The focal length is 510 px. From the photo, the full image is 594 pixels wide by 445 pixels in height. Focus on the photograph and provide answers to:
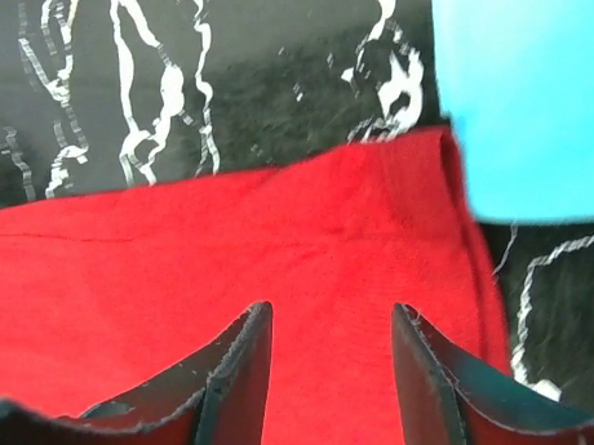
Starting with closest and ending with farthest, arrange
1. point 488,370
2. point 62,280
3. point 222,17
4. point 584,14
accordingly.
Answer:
point 488,370 → point 584,14 → point 222,17 → point 62,280

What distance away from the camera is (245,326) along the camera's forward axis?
12.1 centimetres

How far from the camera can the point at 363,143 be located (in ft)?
0.628

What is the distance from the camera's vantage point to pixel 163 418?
6.7cm

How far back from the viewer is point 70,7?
25.2 cm

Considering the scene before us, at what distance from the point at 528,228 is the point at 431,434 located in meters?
0.108

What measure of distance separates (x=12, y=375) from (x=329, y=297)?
10.01 inches

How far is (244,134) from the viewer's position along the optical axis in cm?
22.0

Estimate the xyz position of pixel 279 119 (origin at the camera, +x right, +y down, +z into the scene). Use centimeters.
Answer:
(-0.7, -4.2, 21.0)

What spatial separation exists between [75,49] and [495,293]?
0.735ft

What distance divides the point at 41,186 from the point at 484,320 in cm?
24.3

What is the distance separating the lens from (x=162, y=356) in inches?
10.73

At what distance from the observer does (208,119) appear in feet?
0.746

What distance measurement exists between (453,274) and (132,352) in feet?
0.617

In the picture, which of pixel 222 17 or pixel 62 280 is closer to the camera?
pixel 222 17

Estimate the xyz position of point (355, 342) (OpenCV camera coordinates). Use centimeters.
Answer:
(2.5, 5.1, 21.2)

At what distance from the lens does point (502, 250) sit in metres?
0.178

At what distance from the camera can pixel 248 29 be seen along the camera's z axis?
0.209 meters

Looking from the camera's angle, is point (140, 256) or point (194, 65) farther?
point (140, 256)

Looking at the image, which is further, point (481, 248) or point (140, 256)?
point (140, 256)

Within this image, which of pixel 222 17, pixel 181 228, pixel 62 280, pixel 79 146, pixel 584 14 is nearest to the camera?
pixel 584 14

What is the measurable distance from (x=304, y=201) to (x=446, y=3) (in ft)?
0.294

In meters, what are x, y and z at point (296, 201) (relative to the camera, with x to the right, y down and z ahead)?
(0.000, -0.008, 0.210)
